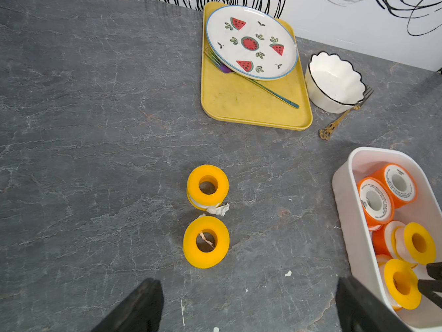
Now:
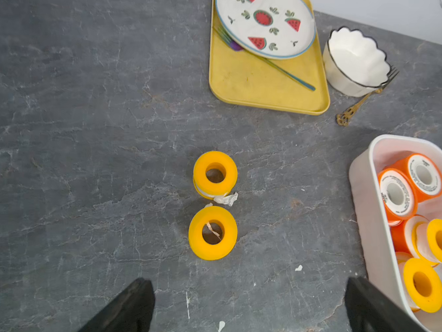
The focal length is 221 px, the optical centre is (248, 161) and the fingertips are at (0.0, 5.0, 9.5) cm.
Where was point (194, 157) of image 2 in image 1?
[187, 171]
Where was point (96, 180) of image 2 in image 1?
[93, 194]
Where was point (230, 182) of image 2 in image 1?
[222, 193]
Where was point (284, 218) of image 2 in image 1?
[273, 226]
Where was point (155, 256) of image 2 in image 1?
[151, 266]
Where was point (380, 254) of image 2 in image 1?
[363, 257]
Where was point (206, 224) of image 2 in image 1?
[199, 234]
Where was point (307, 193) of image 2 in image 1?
[294, 202]
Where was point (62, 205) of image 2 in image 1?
[60, 219]
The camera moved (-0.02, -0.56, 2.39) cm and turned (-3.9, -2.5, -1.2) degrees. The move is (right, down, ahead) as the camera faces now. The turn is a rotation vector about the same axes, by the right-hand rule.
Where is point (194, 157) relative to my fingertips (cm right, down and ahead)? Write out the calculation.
In image 1: (187, 171)
Lens distortion: small
Without the rotation = (187, 171) rotated by (3.9, 2.5, 1.2) degrees = (197, 155)
Parallax in x = 197 - 194 = 3 px, too small to triangulate
Depth ~ 31.6 cm
Right of the camera = (x - centre x) * depth / focal length = (194 - 248) * 31.6 / 221 = -7.7 cm
Down from the camera = (y - centre y) * depth / focal length = (157 - 161) * 31.6 / 221 = -0.6 cm
From the fingertips = (right, down, depth) - fingertips = (-7.7, -0.6, 31.6) - (0.0, 5.0, 9.5) = (-7.7, -5.6, 22.1) cm
Between the fingers? no
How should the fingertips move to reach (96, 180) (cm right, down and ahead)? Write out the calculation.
In image 1: (93, 194)
Lens distortion: small
Without the rotation = (93, 194) rotated by (3.9, 2.5, 1.2) degrees = (108, 175)
Parallax in x = 108 - 96 = 12 px
Pixels from centre = 108 - 248 = -140 px
Depth = (focal length * move right - pixels from centre * move ahead) / parallax = (221 * (-0.02) - (-140) * 2.39) / 12 = (-4.42 - (-334.6)) / 12 = 330.18 / 12 = 27.5 cm
Right of the camera ~ -18.9 cm
Down from the camera ~ 2.2 cm
From the fingertips = (right, down, depth) - fingertips = (-18.9, 2.2, 27.5) - (0.0, 5.0, 9.5) = (-18.9, -2.8, 18.0) cm
Between the fingers? no
